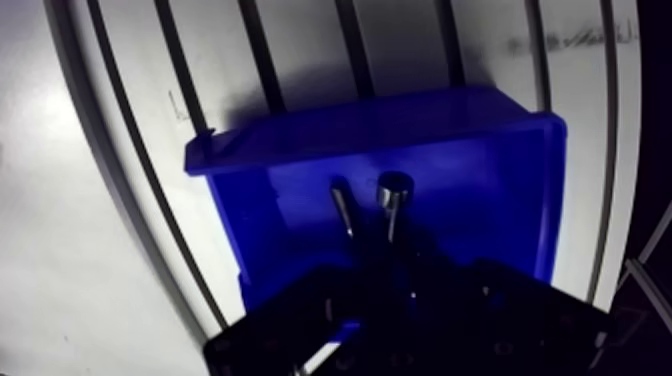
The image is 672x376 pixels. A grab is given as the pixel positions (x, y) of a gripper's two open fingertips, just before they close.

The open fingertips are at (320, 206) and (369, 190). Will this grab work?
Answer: Yes

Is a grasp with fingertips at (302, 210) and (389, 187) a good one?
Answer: Yes

